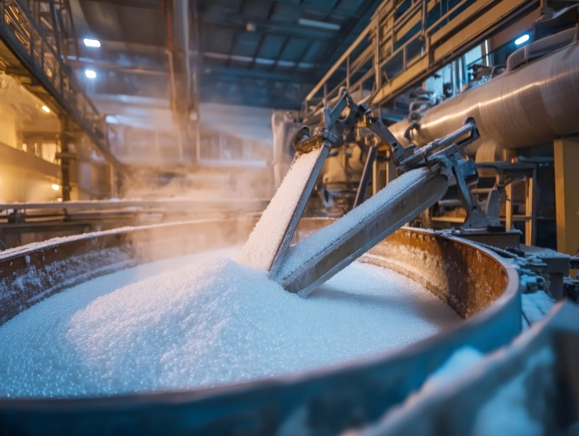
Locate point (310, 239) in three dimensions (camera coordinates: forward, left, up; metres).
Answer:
(1.66, -0.11, -0.11)

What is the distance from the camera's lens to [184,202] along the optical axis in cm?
370

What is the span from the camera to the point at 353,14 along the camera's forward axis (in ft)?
15.9

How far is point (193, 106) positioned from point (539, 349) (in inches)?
242

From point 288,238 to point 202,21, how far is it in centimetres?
488

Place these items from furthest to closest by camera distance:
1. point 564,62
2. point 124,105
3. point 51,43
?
point 124,105
point 51,43
point 564,62

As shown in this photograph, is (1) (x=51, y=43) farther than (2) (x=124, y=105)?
No

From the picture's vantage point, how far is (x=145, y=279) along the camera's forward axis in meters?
1.42

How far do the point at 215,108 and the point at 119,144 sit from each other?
2.17 meters

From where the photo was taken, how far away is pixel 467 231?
1.78m

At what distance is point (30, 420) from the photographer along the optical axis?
0.32m

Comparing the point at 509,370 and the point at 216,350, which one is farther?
the point at 216,350

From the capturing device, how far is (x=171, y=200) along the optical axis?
3.67 metres

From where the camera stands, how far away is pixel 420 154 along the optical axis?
181 cm

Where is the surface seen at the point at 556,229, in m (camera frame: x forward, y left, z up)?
(2.90, -2.45, -0.11)

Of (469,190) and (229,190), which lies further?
(229,190)

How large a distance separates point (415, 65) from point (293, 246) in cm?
237

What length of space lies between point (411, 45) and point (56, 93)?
529cm

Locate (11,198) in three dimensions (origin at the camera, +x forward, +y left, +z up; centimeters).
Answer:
(551, 485, 33)

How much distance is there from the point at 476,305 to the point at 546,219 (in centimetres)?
229

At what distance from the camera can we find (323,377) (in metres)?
0.33

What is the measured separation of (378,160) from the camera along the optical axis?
13.3 feet

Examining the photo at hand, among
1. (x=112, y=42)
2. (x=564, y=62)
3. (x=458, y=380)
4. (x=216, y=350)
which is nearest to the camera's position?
(x=458, y=380)
